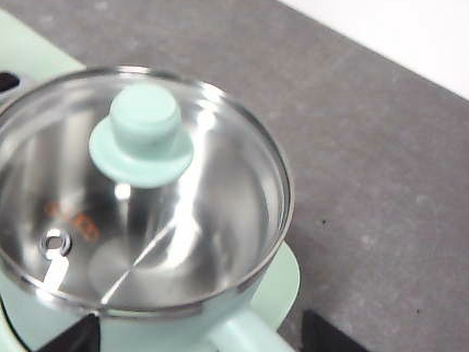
How far ahead of the fingertips, in the direction they point, is the lid at column 139, row 136, in m? -> Roughly 0.104 metres.
Is the lid at column 139, row 136 right of the gripper or left of it? -> Left.
